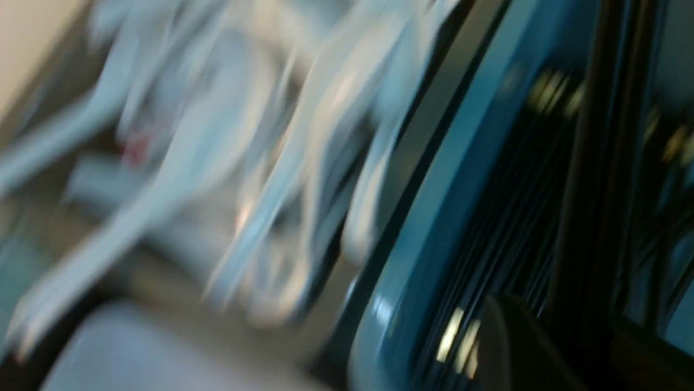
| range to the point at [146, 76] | 0.299 m |
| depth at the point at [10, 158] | 0.280 m |
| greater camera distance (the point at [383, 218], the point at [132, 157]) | the point at [132, 157] |
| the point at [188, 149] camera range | 0.288 m |
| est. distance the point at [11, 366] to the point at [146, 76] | 0.197 m |
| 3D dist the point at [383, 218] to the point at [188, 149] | 0.123 m |
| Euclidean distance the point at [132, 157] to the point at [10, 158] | 0.064 m |
